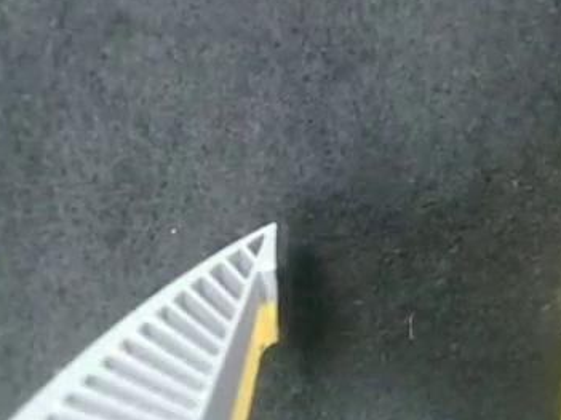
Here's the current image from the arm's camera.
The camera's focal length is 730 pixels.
Prompt: From this vantage point, how far off is the point at [488, 225]? Roughly is fine. Don't use digits.
Response: thirteen centimetres

Prompt: Where along the depth axis is the point at [23, 294], counting from the camera? Roughly is fine. Don't use digits.
Response: fourteen centimetres

Prompt: Looking at this photo, what's the depth of the point at [379, 202]? Roughly is fine. Don't use digits.
Response: thirteen centimetres

Prompt: If I'm looking through this camera, how far away is the point at [355, 259]? Roughly is fine. Don't use digits.
Response: thirteen centimetres

